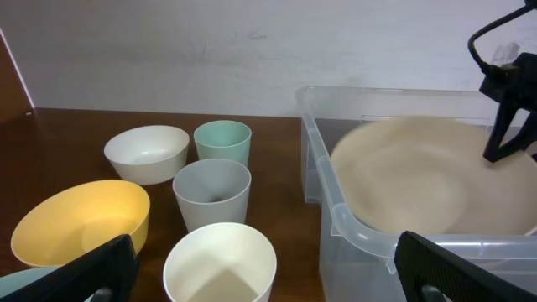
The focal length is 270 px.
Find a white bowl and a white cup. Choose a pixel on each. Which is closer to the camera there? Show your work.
White bowl: pixel (146, 150), depth: about 45.1 cm
White cup: pixel (211, 181), depth: about 31.2 cm
Comparison: 31.2 < 45.1
Answer: white cup
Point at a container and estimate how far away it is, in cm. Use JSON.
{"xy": [357, 267], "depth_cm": 18.8}
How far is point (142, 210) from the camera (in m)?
0.304
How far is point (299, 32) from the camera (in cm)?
54.7
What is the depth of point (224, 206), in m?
0.247
